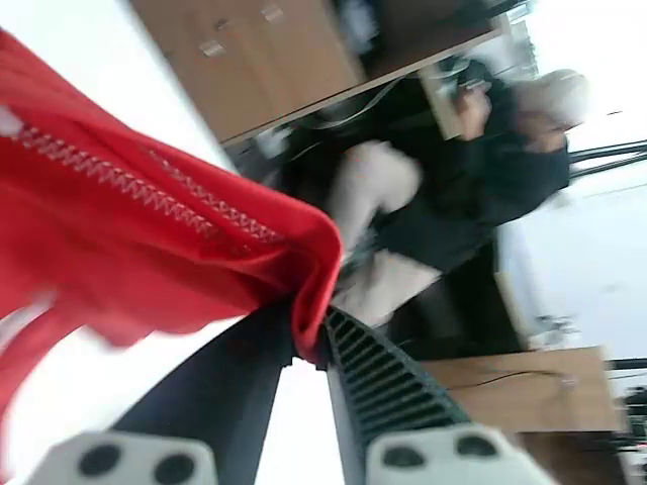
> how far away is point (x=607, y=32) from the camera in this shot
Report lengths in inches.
roughly 71.5 inches
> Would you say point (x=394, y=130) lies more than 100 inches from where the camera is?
no
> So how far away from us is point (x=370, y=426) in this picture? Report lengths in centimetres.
roughly 8.4 centimetres
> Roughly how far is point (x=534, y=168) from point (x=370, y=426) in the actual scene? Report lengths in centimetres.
roughly 144.9 centimetres
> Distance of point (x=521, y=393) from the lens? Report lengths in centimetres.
roughly 152.1 centimetres
